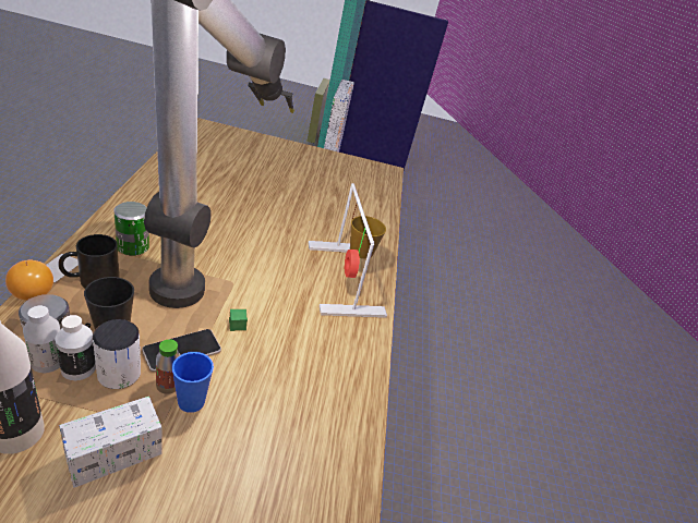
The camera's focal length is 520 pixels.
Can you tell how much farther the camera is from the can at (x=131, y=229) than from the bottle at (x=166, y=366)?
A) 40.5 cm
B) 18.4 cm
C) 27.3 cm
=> C)
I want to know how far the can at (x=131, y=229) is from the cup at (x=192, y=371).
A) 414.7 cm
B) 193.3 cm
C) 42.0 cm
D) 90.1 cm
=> C)
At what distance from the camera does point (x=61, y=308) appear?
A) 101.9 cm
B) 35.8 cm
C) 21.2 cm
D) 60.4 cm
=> A)
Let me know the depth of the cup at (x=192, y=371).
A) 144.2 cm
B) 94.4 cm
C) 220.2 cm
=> B)
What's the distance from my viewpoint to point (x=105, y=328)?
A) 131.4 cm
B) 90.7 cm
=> B)
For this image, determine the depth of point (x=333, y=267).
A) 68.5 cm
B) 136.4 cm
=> B)
